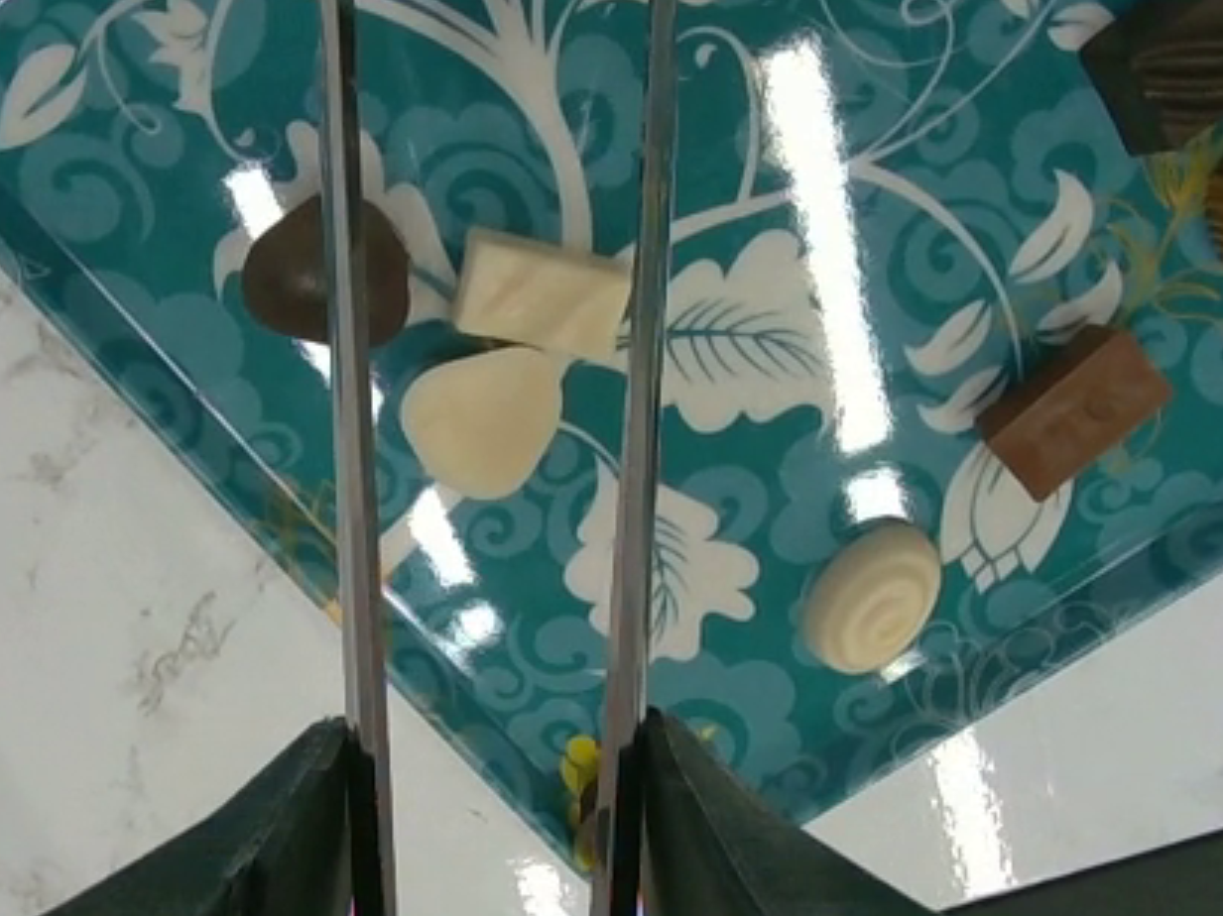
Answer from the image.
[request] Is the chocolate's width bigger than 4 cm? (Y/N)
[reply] N
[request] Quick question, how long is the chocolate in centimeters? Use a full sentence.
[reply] The overall length of the chocolate works out to 3.5 cm.
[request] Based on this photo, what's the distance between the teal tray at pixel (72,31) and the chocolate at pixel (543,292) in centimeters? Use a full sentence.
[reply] The vector from the teal tray to the chocolate has a length of 10.5 cm.
